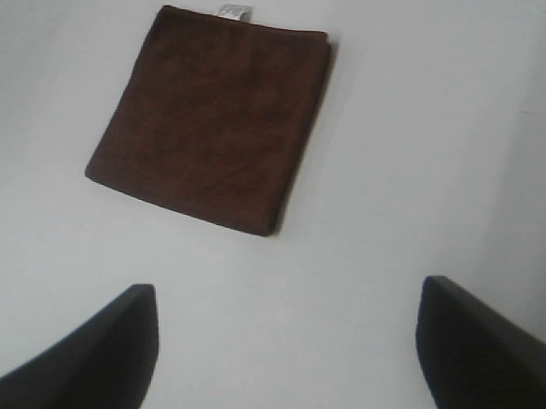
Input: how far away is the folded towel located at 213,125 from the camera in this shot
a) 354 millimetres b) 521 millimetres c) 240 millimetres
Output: a)
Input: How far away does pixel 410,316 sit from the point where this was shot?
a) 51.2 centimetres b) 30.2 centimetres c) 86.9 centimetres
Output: b)
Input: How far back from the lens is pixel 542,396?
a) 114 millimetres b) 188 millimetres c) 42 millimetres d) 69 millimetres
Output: d)
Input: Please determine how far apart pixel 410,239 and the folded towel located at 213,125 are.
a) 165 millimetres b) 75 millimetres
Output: a)
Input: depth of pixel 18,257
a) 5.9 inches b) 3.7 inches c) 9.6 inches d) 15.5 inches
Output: d)
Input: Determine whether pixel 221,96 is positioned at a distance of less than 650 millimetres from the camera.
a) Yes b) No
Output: a)
